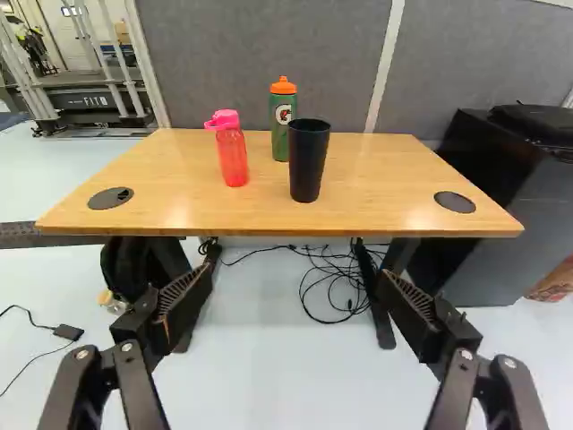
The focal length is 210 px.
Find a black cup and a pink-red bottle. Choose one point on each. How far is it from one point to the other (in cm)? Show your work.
Black cup: at (309, 134), depth ≈ 40.2 cm
Pink-red bottle: at (224, 121), depth ≈ 45.9 cm
Difference across the image ≈ 18.7 cm
Depth difference = 45.9 − 40.2 = 5.7 cm
Distance = √(difference across the image² + depth difference²) = √(18.7² + 5.7²) = 19.5 cm
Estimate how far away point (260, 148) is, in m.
0.76
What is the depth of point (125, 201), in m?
0.50
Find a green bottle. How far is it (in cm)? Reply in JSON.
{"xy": [283, 90], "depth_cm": 55.1}
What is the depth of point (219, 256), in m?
1.27
